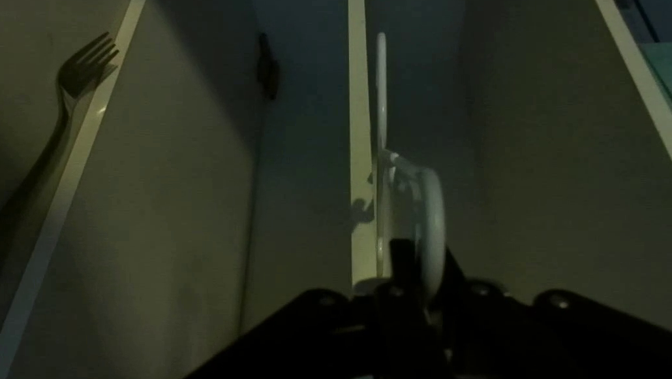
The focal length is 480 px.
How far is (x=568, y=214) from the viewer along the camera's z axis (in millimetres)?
414

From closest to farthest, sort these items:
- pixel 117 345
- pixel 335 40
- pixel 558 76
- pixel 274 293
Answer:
pixel 117 345 < pixel 558 76 < pixel 274 293 < pixel 335 40

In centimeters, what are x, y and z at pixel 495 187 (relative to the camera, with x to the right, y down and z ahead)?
(21.2, -0.3, 64.0)

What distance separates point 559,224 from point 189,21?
0.42 meters

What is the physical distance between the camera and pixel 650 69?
321 millimetres

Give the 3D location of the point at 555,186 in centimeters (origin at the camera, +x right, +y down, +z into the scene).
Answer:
(20.1, -0.2, 44.1)

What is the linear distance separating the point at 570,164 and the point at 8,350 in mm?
415

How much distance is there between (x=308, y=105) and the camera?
2.829 ft

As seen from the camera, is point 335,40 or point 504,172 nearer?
point 504,172

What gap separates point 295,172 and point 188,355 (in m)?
0.38

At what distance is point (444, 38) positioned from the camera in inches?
33.12

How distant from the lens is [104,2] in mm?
362

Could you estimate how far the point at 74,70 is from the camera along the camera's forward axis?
31.7cm

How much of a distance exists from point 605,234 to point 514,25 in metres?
0.29

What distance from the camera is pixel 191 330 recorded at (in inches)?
18.51

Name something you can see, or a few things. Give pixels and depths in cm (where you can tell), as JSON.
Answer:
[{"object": "coat hanger", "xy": [434, 225]}, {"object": "fork", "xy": [57, 132], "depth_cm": 29.3}]

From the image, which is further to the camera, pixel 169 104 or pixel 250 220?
pixel 250 220

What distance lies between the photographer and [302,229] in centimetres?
71.9
